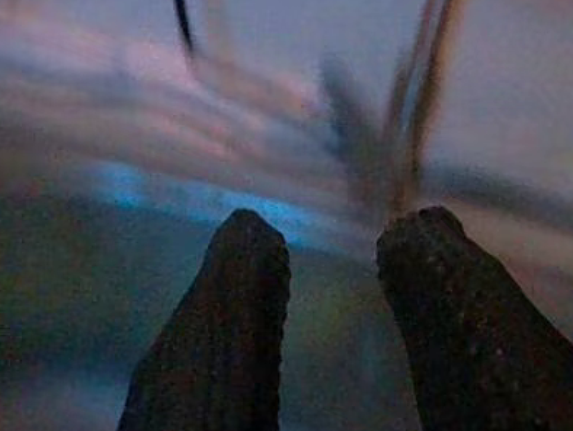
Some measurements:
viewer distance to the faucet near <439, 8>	301mm.
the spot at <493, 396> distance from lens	65mm.
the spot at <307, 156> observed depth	367mm.
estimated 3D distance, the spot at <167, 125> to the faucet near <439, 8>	179mm.
